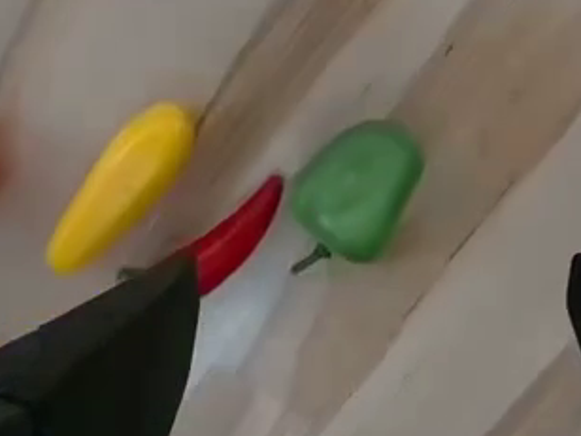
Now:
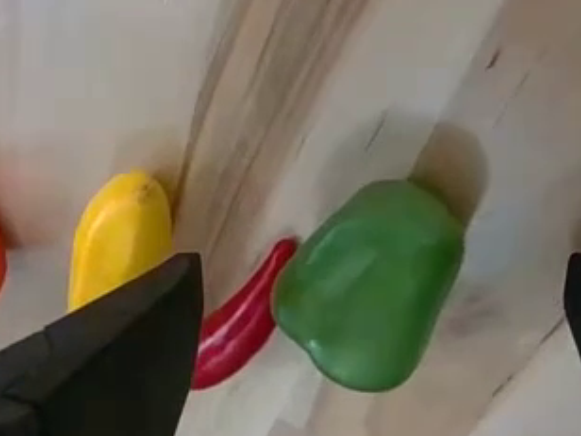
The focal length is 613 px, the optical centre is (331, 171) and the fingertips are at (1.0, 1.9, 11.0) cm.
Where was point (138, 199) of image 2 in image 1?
[176, 123]
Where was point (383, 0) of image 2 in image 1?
[388, 4]
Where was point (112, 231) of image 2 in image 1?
[145, 148]
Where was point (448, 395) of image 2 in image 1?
[368, 321]
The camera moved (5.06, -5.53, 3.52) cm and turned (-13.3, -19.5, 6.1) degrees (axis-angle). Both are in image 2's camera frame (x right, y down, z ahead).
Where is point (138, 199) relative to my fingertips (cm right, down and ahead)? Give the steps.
In image 1: (176, 123)
Lens distortion: small
With the camera's turn undone = (176, 123) rotated by (13.3, 19.5, -6.1) degrees = (374, -17)
Shift in x = 374 - 138 = 236 px
Pixels from centre = 374 - 331 = 43 px
Depth = (focal length * move right - pixels from centre * move ahead) / shift = (613 * 5.06 - 43 * 3.52) / 236 = (3101.78 - 151.36) / 236 = 2950.42 / 236 = 12.5 cm
Right of the camera = (x - centre x) * depth / focal length = (138 - 331) * 12.5 / 613 = -3.9 cm
Down from the camera = (y - centre y) * depth / focal length = (199 - 171) * 12.5 / 613 = 0.6 cm
From the fingertips = (right, down, depth) - fingertips = (-3.9, 0.6, 12.5) - (1.0, 1.9, 11.0) = (-4.9, -1.3, 1.5) cm
Would closing now pinch that exact spot? no
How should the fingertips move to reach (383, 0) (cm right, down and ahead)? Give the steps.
In image 1: (388, 4)
Lens distortion: small
With the camera's turn undone = (388, 4) rotated by (13.3, 19.5, -6.1) degrees = (602, -209)
Shift in x = 602 - 383 = 219 px
Pixels from centre = 602 - 331 = 271 px
Depth = (focal length * move right - pixels from centre * move ahead) / shift = (613 * 5.06 - 271 * 3.52) / 219 = (3101.78 - 953.92) / 219 = 2147.86 / 219 = 9.8 cm
Right of the camera = (x - centre x) * depth / focal length = (383 - 331) * 9.8 / 613 = 0.8 cm
Down from the camera = (y - centre y) * depth / focal length = (0 - 171) * 9.8 / 613 = -2.7 cm
From the fingertips = (right, down, depth) - fingertips = (0.8, -2.7, 9.8) - (1.0, 1.9, 11.0) = (-0.2, -4.6, -1.2) cm
Would closing now pinch that exact spot? no
